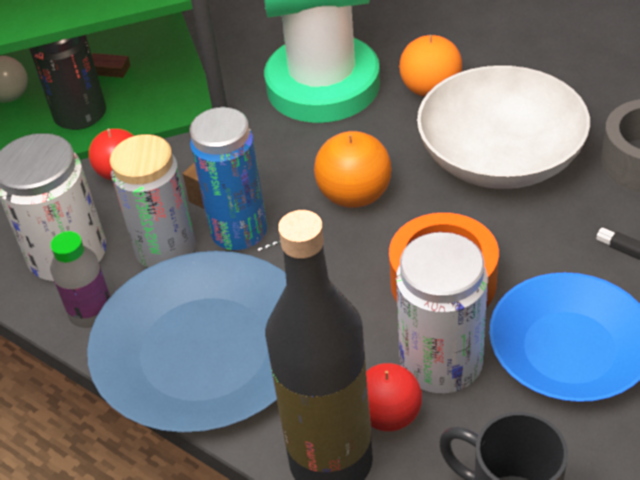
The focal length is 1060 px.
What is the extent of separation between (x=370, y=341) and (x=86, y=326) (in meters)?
0.29

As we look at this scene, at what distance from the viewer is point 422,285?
0.90m

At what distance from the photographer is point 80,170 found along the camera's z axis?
1067 mm

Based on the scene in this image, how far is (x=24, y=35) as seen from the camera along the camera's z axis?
3.724 feet

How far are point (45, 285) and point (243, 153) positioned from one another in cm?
26.7

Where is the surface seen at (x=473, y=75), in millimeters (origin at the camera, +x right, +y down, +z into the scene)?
(179, -192, 1236)

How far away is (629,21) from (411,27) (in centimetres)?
28.0

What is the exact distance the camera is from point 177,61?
1363mm

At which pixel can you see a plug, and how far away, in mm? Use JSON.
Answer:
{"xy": [620, 242], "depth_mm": 1086}

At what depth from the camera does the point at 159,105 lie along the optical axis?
130.4cm

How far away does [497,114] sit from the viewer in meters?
1.24

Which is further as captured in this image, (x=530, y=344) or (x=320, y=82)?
(x=320, y=82)

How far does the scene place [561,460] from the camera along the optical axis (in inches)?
33.20

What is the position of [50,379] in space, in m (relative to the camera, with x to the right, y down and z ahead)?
(-0.466, 0.241, 1.832)

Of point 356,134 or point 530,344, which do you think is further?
point 356,134

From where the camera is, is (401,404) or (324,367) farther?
(401,404)

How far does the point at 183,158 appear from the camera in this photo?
1.25m

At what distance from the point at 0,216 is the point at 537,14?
726 mm
